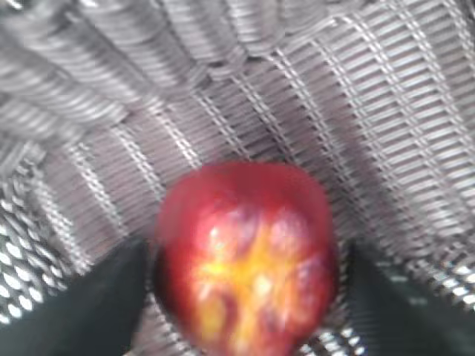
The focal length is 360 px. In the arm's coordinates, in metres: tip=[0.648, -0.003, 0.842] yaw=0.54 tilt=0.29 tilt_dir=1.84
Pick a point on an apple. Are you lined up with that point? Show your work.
Apple: at (247, 259)
Going straight down, the gripper lands at: (245, 273)
Gap right in the image: about -0.002 m
Gap up in the image: about 0.014 m
Image right, in the arm's axes = (cos(yaw), sin(yaw)) = (cos(0.54), sin(0.54)) = (0.858, 0.514)
Image up, in the arm's axes = (-sin(yaw), cos(yaw)) = (-0.514, 0.858)
Move = gap right * image right + gap up * image up = -0.002 * (0.858, 0.514) + 0.014 * (-0.514, 0.858) = (-0.009, 0.011) m
Target = tip + move = (0.648, -0.003) + (-0.009, 0.011) = (0.639, 0.008) m
Distance to move = sqrt((-0.009)^2 + 0.011^2) = 0.014 m
Lined up (within 0.02 m)? 0.014 < 0.02, so yes
